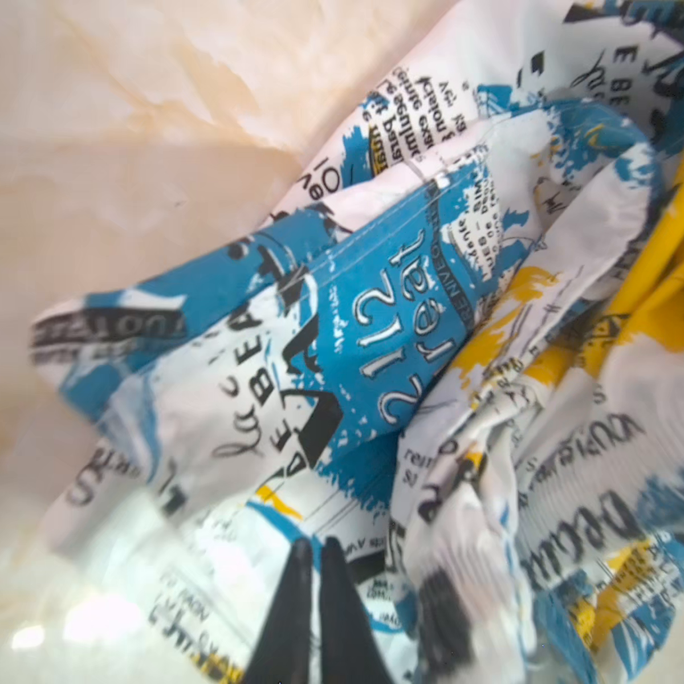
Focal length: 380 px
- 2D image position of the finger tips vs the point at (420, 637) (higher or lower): Higher
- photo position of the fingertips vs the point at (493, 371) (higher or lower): Lower
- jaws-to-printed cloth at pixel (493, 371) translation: Right by 5.9 cm; up by 2.3 cm; forward by 4.5 cm
